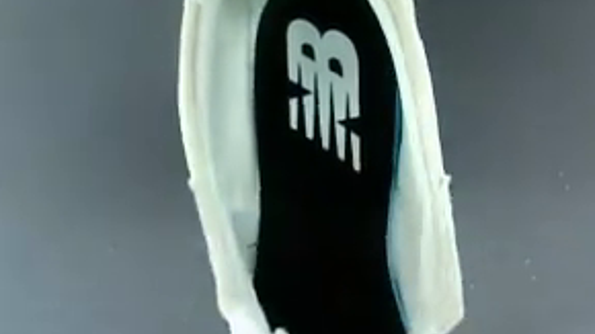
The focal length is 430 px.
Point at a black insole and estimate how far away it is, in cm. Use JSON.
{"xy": [327, 82], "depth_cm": 15.6}
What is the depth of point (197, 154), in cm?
13.5
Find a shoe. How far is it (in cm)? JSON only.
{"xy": [308, 123], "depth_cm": 16.5}
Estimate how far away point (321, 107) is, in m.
0.161
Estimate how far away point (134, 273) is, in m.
0.263
